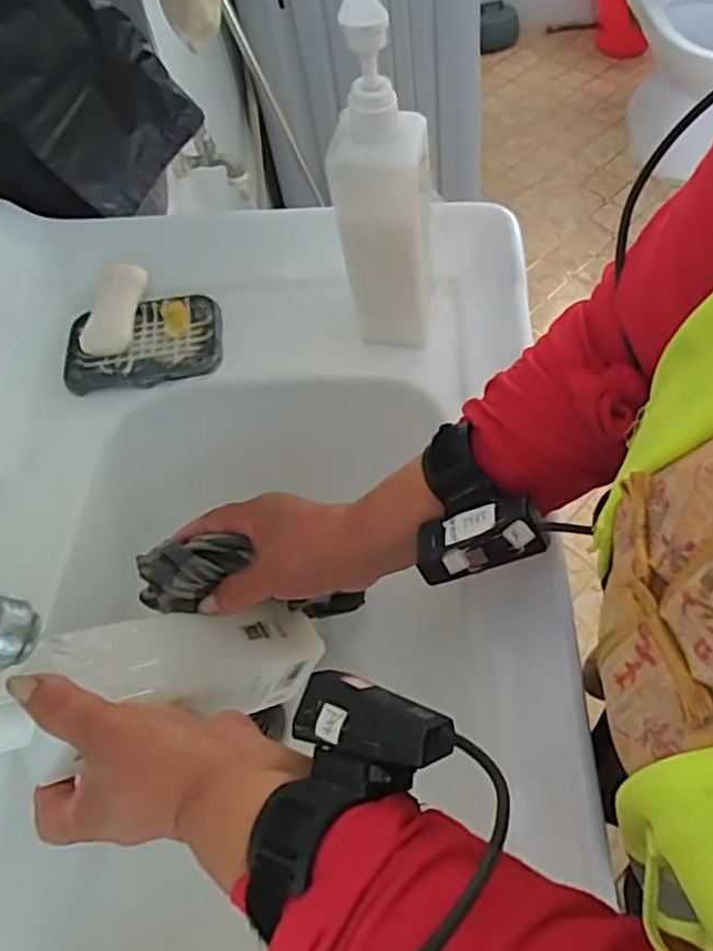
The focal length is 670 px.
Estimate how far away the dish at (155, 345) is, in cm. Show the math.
Opposite edges: (65, 354), (222, 334)
Actual size ≈ 13.0 cm
Size in pixels = sqrt((222 - 65)^2 + (354 - 334)^2) = 158 px
Distance from the camera = focal length * actual size / size in pixels = 670 * 13.0 / 158 = 55.1 cm
